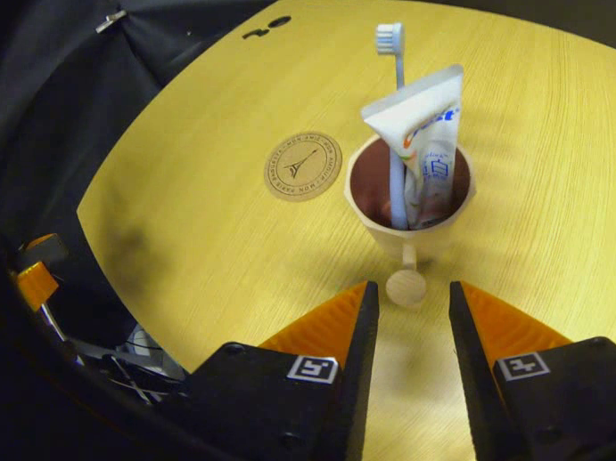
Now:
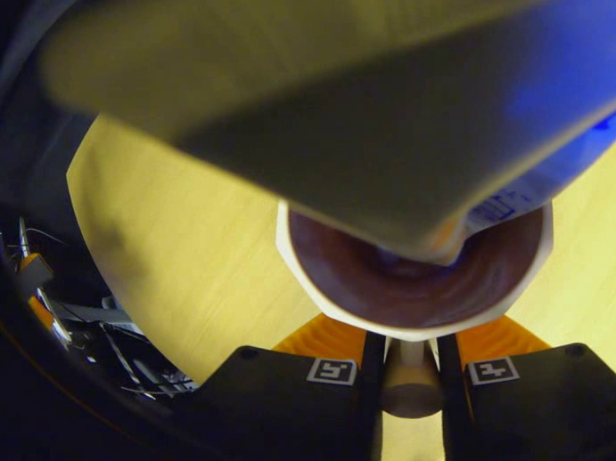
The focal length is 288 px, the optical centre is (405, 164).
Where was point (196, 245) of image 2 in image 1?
[192, 236]
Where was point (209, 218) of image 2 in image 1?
[202, 215]
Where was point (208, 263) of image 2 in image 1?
[200, 248]
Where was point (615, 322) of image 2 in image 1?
[548, 261]
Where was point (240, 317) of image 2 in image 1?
[222, 287]
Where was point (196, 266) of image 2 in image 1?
[191, 253]
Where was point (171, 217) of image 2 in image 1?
[172, 221]
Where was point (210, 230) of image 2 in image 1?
[203, 223]
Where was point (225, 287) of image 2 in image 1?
[213, 264]
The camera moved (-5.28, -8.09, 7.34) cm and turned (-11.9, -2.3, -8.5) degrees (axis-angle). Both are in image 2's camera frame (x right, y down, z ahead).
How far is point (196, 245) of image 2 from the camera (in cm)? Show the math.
In image 1: (192, 236)
Lens distortion: too large to triangulate
Estimated depth: about 20.2 cm
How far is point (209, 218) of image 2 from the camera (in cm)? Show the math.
In image 1: (202, 215)
Lens distortion: too large to triangulate
Estimated depth: about 21.1 cm
